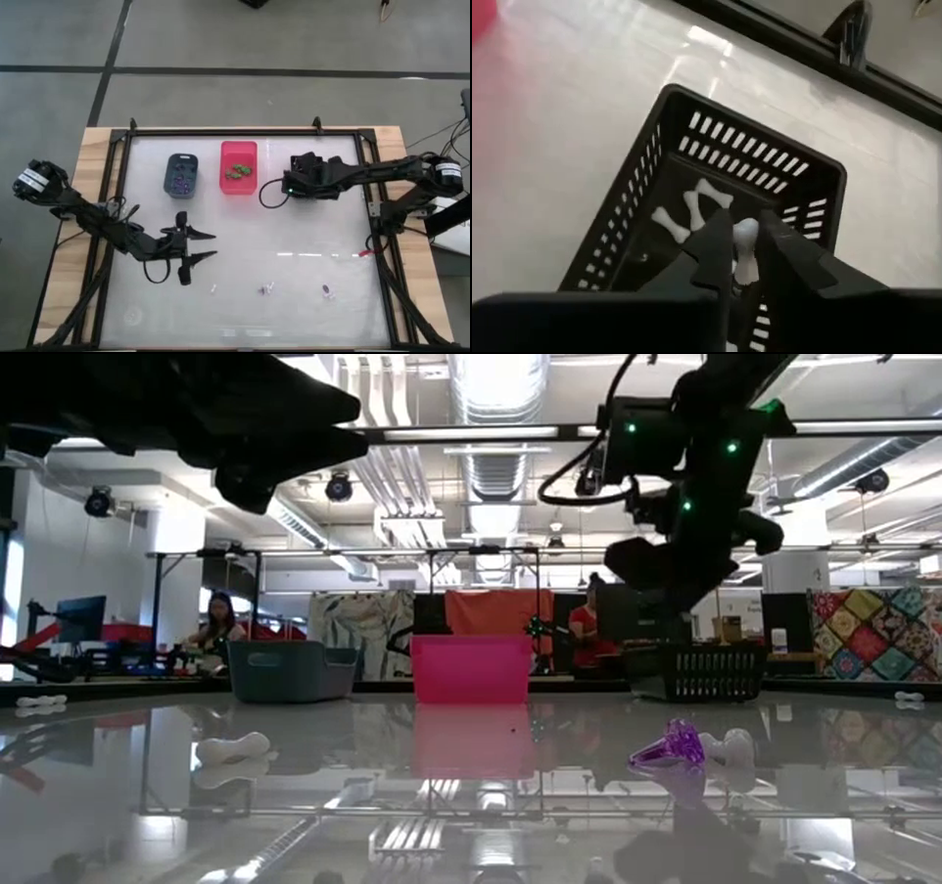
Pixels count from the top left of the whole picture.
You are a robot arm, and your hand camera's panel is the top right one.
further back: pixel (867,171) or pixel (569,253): pixel (867,171)
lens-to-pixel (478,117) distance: 191 millimetres
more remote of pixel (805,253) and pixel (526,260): pixel (526,260)
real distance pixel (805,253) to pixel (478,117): 203 millimetres
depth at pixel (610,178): 198 millimetres
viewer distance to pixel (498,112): 195 millimetres
